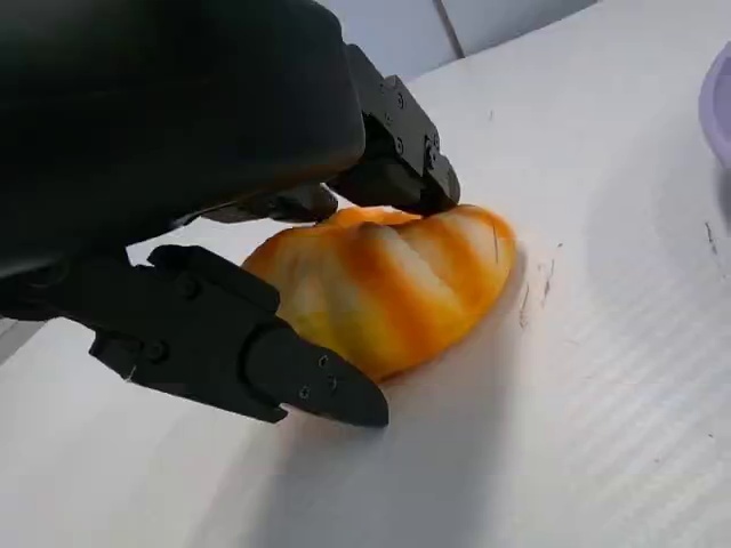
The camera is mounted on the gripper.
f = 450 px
**Question:** The surface at (586,144) to the bread at (383,287), how far, in inches? Roughly is fine. Say it as you would aloud.
**Answer:** four inches

**Question:** Find the distance between the bread at (383,287) and the camera. Give it in inches. Roughly is fine. Say it as you would aloud.
**Answer:** five inches

**Question:** What's the depth of the surface at (604,30) in this frame, in inches? Roughly is fine. Say it as you would aloud.
**Answer:** ten inches

**Question:** The surface at (584,19) and the surface at (620,333): which is further from the camera?
**Answer:** the surface at (584,19)

